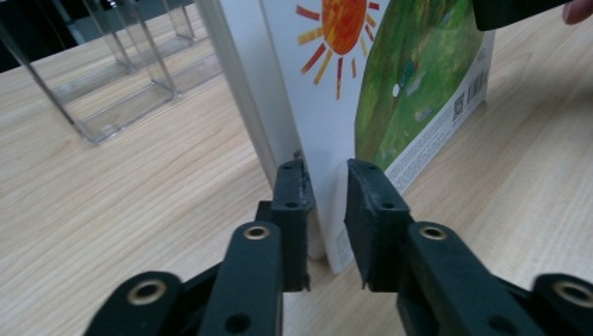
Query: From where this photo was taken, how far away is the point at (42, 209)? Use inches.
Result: 7.8 in
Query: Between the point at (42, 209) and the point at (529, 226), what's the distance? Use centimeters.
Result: 28.6 cm
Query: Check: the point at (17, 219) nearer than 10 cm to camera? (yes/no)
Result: No
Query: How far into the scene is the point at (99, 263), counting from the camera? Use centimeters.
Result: 16.3 cm
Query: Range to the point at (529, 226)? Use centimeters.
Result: 14.9 cm
